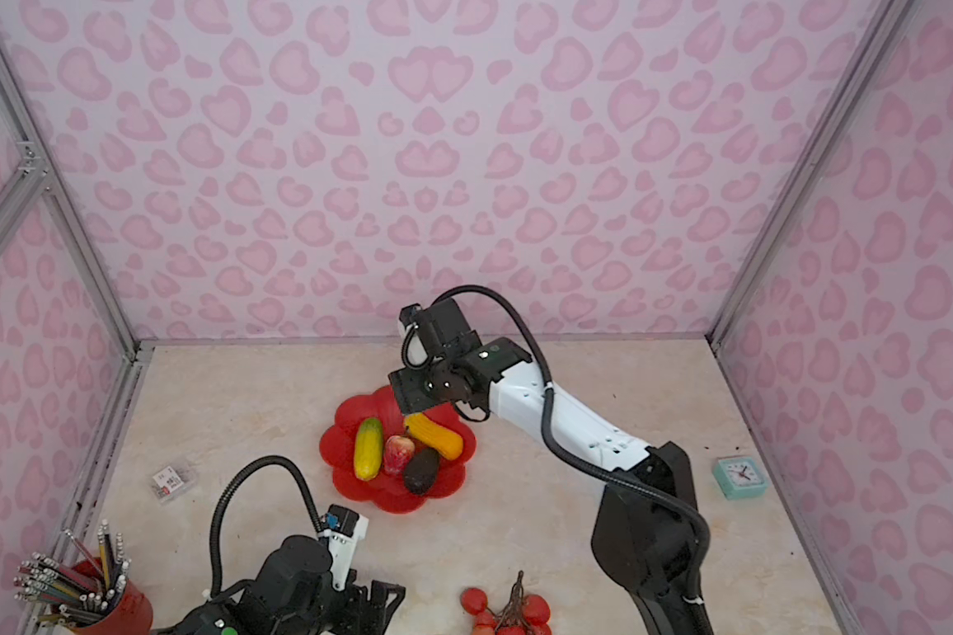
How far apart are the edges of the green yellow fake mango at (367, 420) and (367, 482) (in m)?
0.106
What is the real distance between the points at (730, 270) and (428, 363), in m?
0.682
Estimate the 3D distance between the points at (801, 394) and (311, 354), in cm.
87.5
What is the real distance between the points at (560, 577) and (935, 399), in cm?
54.0
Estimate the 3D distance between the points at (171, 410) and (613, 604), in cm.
81.4
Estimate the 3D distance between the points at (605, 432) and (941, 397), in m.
0.522
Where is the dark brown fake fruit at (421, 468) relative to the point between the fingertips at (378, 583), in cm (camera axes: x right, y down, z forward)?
6.5, -12.8, 18.5
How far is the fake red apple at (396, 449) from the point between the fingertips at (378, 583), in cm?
26.1
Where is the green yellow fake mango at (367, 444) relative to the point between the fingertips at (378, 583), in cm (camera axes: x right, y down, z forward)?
-2.3, -16.5, 21.1
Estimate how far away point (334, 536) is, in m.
0.715
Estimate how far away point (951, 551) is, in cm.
77.6
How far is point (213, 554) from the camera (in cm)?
62.1
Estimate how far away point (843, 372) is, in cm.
94.8
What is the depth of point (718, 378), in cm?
118.1
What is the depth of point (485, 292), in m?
0.804
